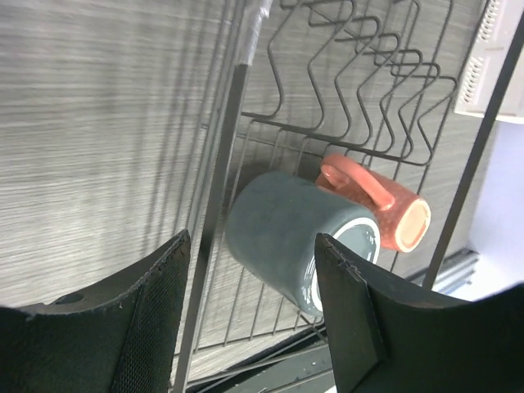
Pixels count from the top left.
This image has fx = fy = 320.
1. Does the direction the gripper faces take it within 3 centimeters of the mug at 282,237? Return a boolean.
False
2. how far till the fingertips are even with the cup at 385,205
7.0 centimeters
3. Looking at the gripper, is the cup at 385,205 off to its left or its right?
Right
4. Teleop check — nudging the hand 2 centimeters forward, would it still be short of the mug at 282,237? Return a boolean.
True
